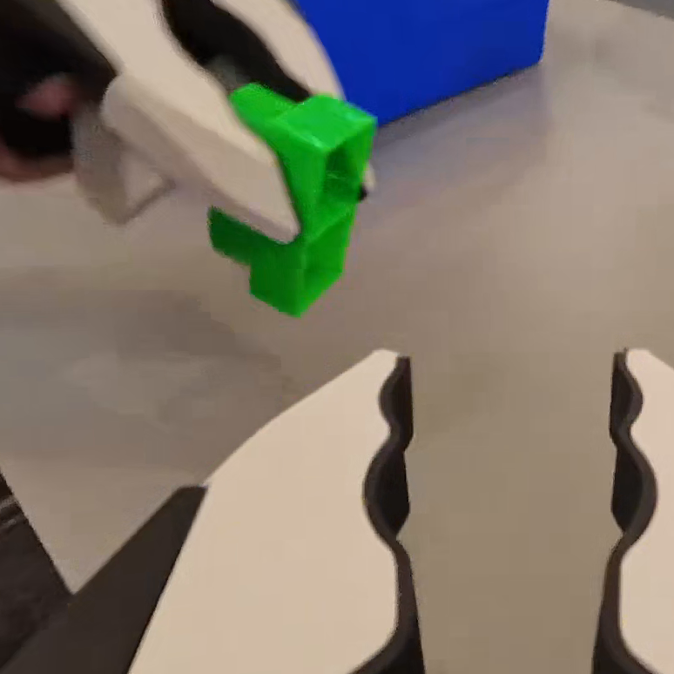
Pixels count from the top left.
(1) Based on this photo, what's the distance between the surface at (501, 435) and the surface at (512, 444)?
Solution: 0.006 m.
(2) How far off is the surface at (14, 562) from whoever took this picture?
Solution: 0.361 m.
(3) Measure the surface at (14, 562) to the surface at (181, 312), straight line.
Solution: 0.137 m.
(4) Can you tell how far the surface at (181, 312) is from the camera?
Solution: 0.363 m.
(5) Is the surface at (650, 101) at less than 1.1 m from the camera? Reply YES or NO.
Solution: YES.
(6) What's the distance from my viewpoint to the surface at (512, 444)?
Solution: 0.262 m.
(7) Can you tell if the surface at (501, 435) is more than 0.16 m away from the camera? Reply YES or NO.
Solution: YES.
